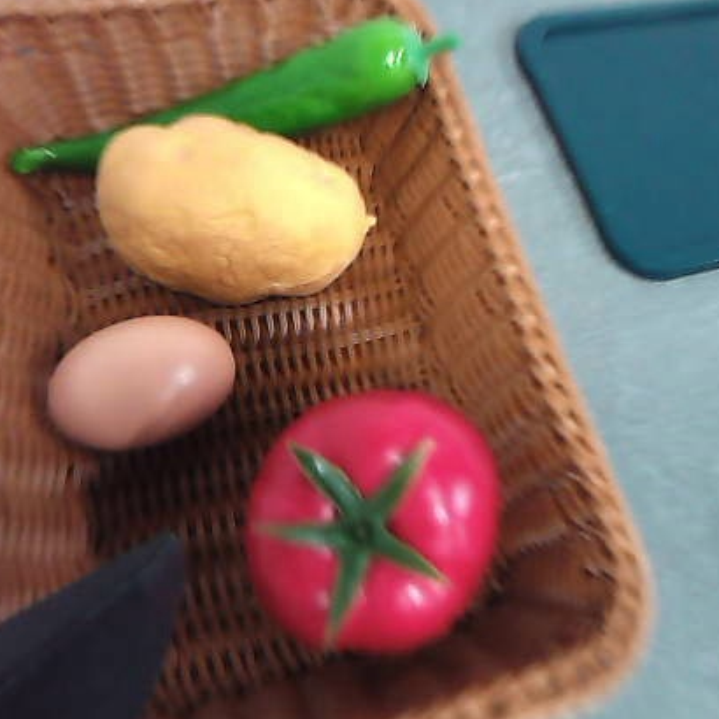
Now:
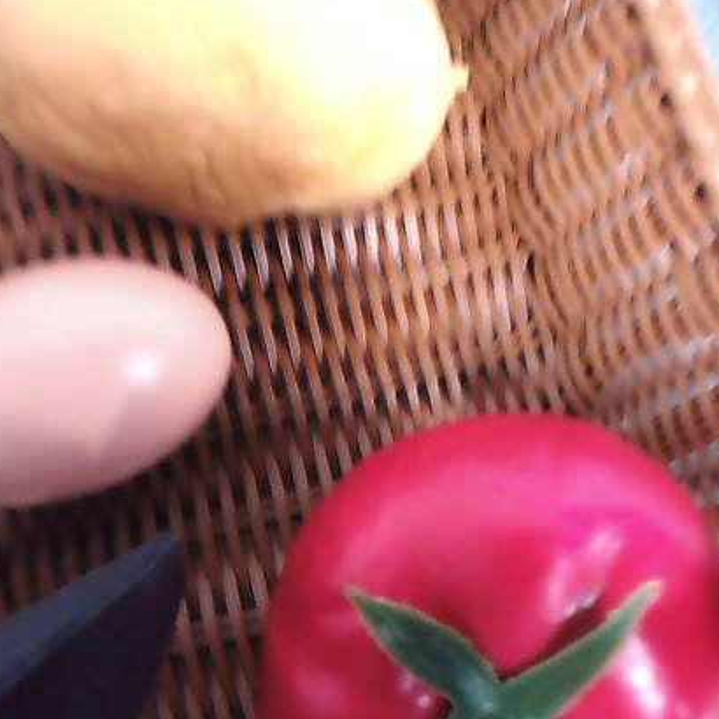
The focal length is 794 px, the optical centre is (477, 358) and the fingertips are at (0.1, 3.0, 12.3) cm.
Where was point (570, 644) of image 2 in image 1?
[393, 477]
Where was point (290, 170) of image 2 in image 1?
[272, 270]
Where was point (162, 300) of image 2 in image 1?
[198, 338]
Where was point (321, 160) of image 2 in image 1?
[289, 263]
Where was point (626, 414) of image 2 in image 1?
[474, 414]
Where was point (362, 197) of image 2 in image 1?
[312, 285]
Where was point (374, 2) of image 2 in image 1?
[319, 182]
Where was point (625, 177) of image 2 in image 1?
[466, 277]
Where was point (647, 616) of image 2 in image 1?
[431, 463]
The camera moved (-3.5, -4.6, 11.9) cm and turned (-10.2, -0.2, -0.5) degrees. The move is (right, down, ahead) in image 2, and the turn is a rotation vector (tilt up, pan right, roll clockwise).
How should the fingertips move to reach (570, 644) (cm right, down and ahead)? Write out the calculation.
Match in image 1: (393, 477)
Lens distortion: small
With the camera's turn undone = (393, 477) rotated by (10.2, 0.2, 0.5) degrees = (396, 334)
Shift in y = 334 − 644 = -310 px
Pixels from centre = 334 − 358 = -24 px
Depth = (focal length × move down − pixels from centre × move ahead) / shift = (794 × (-4.6) − (-24) × 11.9) / (-310) = (-3652.4 − (-285.6)) / (-310) = -3366.8 / (-310) = 10.9 cm
Right of the camera = (x − centre x) × depth / focal length = (570 − 477) × 10.9 / 794 = 1.3 cm
Down from the camera = (y − centre y) × depth / focal length = (644 − 358) × 10.9 / 794 = 3.9 cm
Offset = (right, down, depth) − fingertips = (1.3, 3.9, 10.9) − (0.1, 3.0, 12.3) = (1.2, 0.9, -1.4) cm
Is that point where the fingertips would close? yes
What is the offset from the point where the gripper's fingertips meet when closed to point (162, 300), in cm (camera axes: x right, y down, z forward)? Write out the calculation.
Match in image 1: (198, 338)
Lens distortion: small
With the camera's turn undone = (198, 338) rotated by (10.2, 0.2, 0.5) degrees = (196, 192)
Shift in y = 192 − 300 = -108 px
Pixels from centre = 192 − 358 = -166 px
Depth = (focal length × move down − pixels from centre × move ahead) / shift = (794 × (-4.6) − (-166) × 11.9) / (-108) = (-3652.4 − (-1975.4)) / (-108) = -1677 / (-108) = 15.5 cm
Right of the camera = (x − centre x) × depth / focal length = (162 − 477) × 15.5 / 794 = -6.1 cm
Down from the camera = (y − centre y) × depth / focal length = (300 − 358) × 15.5 / 794 = -1.1 cm
Offset = (right, down, depth) − fingertips = (-6.1, -1.1, 15.5) − (0.1, 3.0, 12.3) = (-6.2, -4.1, 3.2) cm
Is that point where the fingertips would close? no
